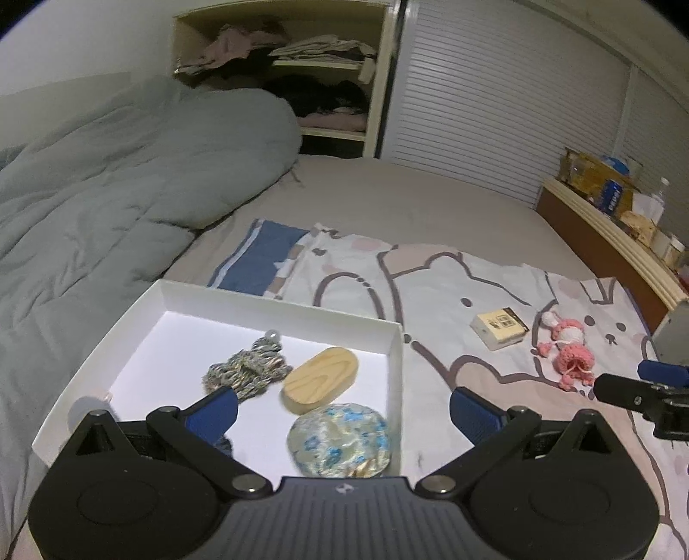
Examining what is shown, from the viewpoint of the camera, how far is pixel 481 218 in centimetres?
79.8

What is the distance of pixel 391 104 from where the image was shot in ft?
3.04

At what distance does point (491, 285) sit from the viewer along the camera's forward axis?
0.52m

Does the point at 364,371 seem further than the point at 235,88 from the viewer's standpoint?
No

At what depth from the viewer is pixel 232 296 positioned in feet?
1.19

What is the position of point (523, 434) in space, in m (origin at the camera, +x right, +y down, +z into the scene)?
(0.050, 0.033, 0.076)

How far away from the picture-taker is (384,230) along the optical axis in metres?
0.65

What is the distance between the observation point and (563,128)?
0.82 metres

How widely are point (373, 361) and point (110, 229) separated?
0.40 meters

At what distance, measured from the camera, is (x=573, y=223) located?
29.61 inches

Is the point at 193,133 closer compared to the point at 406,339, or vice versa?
the point at 406,339

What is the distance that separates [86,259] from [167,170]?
0.29 meters

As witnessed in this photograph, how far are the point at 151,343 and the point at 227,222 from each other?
0.35 metres

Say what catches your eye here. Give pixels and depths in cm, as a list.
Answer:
- open box (284,307): 36.2 cm
- grey duvet (108,194): 37.1 cm
- rounded wooden block (321,379): 31.2 cm
- floral fabric disc (340,444): 25.5 cm

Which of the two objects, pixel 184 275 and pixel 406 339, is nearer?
pixel 406 339

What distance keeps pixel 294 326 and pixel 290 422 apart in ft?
0.39

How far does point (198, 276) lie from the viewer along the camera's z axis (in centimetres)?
46.3

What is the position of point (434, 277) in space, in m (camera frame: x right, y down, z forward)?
(0.148, -0.063, 0.515)
